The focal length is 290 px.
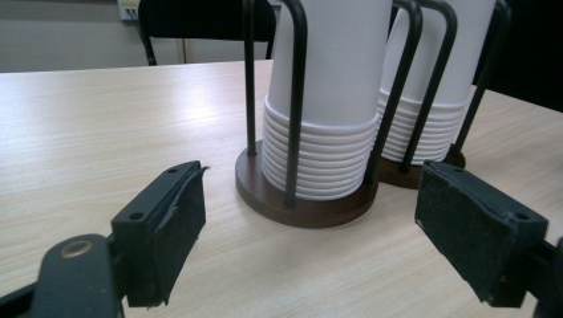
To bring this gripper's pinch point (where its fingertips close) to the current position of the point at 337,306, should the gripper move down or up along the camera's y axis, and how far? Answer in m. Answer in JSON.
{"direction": "down", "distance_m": 0.065}

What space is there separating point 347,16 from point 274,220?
12.4 cm

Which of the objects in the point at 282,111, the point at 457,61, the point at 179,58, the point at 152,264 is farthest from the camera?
the point at 179,58

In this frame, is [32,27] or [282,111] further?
[32,27]

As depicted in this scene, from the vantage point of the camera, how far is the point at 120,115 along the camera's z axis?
298mm

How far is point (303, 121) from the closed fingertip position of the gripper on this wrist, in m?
0.058

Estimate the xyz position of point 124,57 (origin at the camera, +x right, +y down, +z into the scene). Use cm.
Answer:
(-72.3, -46.8, 131.3)

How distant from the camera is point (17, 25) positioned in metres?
1.111

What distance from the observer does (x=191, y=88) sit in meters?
0.387

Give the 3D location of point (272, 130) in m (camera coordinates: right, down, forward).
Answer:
(-0.006, -0.018, 0.179)

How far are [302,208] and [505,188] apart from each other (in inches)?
7.10

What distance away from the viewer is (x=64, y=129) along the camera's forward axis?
26.6cm

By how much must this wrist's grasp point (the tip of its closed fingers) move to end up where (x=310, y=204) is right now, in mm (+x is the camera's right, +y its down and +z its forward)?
(9, 22, 72)

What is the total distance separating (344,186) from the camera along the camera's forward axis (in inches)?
7.45

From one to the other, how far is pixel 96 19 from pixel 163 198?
1483 mm

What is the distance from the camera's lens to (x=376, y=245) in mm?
174

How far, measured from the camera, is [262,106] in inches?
13.84

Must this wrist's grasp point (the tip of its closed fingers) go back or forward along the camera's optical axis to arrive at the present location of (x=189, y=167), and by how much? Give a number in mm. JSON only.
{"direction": "back", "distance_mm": 23}

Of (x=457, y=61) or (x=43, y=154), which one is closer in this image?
(x=457, y=61)

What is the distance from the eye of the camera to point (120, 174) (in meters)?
0.215

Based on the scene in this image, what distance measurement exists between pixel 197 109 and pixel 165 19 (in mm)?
751

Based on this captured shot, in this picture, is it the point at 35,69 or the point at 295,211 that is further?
the point at 35,69

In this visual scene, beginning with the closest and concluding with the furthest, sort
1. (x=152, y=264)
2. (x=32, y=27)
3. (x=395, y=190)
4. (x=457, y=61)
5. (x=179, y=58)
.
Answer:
(x=152, y=264), (x=457, y=61), (x=395, y=190), (x=32, y=27), (x=179, y=58)

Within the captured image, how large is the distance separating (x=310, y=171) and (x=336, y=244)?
0.047m

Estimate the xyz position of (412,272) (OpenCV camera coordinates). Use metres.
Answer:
(0.073, 0.063, 0.160)

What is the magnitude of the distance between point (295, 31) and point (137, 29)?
4.672 feet

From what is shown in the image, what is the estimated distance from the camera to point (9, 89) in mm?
335
